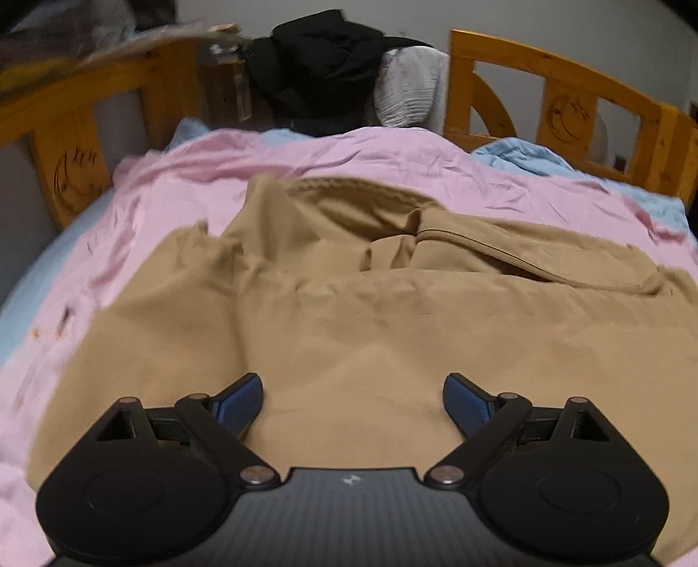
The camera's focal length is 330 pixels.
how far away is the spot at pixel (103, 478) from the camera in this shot 45 millimeters
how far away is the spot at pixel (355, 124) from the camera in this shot 729 millimeters
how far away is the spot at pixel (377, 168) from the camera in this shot 353 millimeters
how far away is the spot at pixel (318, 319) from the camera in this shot 176 millimeters
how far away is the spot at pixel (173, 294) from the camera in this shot 143 millimeters
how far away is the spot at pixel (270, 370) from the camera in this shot 152 millimeters
